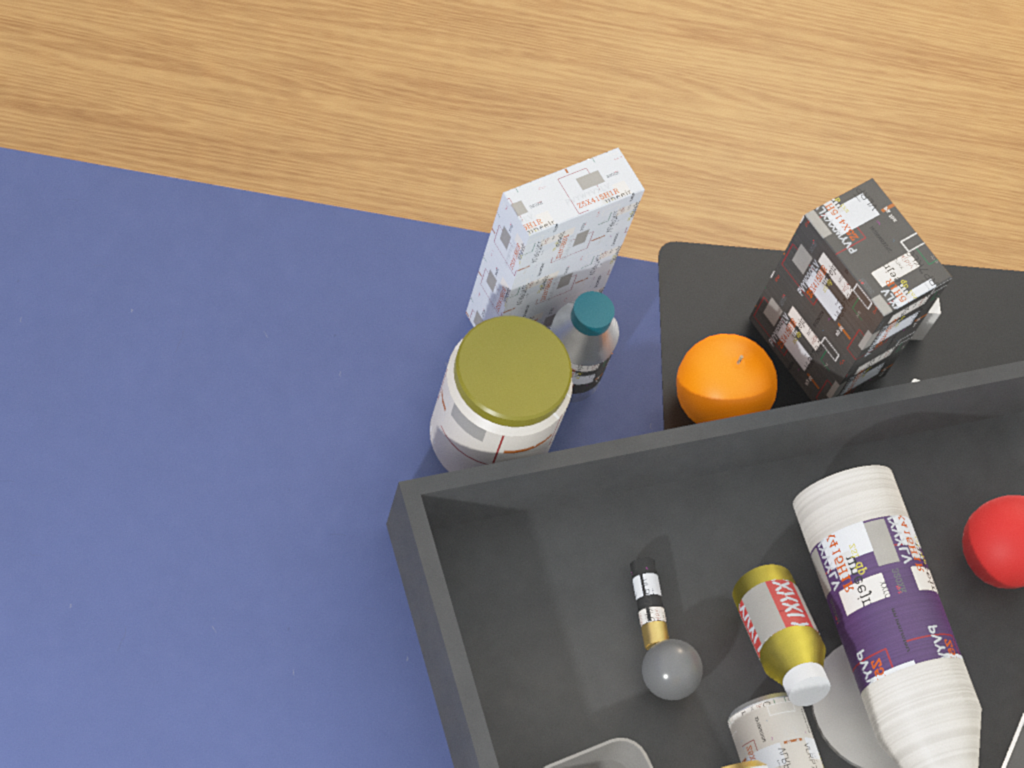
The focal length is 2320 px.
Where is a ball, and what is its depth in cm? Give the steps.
Position in the image: (672, 669)
Opposite edges: (672, 639), (672, 699)
Span in pixels = 699 - 639 = 60 px
True span ≈ 4.2 cm
Distance = focal length · true span / span in pixels = 2320 · 4.2 / 60 = 162.4 cm
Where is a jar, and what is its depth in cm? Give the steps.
Position in the image: (501, 394)
Opposite edges: (483, 464), (528, 319)
Span in pixels = √((528 - 483)² + (464 - 319)²) = 152 px
True span ≈ 10.9 cm
Distance = focal length · true span / span in pixels = 2320 · 10.9 / 152 = 166.4 cm
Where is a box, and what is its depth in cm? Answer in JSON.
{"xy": [848, 293], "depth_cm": 166.4}
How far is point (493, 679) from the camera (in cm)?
163.3
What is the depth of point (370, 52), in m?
2.629
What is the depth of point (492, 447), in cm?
163.5
